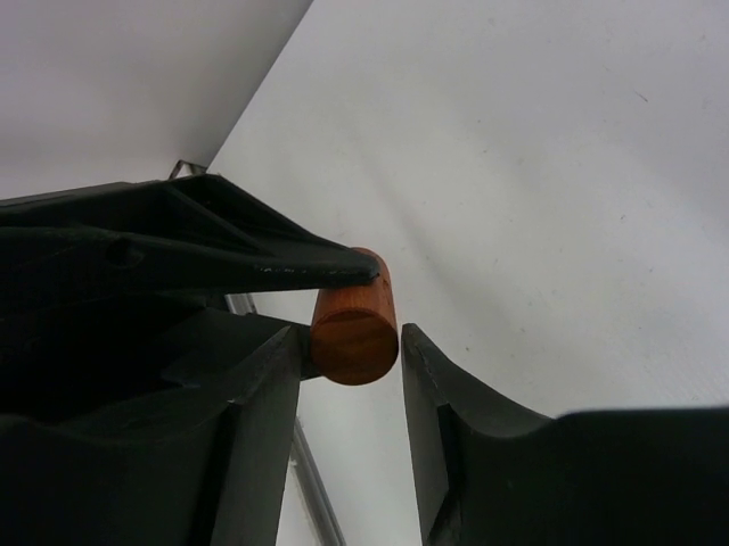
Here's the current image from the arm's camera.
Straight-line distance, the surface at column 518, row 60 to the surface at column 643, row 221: 16 cm.
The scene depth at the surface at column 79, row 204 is 13 cm.
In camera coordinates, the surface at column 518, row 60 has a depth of 36 cm.
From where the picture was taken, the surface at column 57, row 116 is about 60 cm away.
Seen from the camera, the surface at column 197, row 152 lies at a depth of 74 cm.
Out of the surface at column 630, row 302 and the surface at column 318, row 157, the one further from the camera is the surface at column 318, row 157.
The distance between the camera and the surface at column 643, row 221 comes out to 29 cm.
